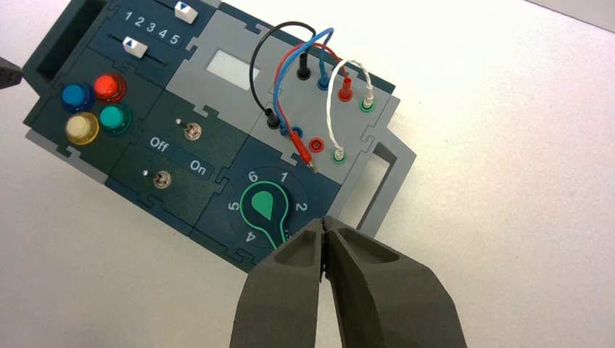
Which is at a greater distance from the camera, pixel <175, 26> or the green knob near <262, 205>?
A: the green knob near <262, 205>
B: pixel <175, 26>
Answer: B
Does pixel <226, 127> sit beyond the 8.3 in mark from the camera?
A: No
B: Yes
Answer: B
what's the real distance pixel <123, 93> to the green knob near <262, 205>
A: 7.2 in
B: 51.9 in
C: 26.9 in
D: 13.9 in
Answer: A
Based on this photo, what's the distance between pixel <288, 258> and pixel <138, 179>?
A: 9.8 in
B: 17.1 in
Answer: A
Let me know the depth of pixel <352, 149>.
A: 4.9 in
B: 16.8 in
C: 11.2 in
D: 7.4 in
Answer: C
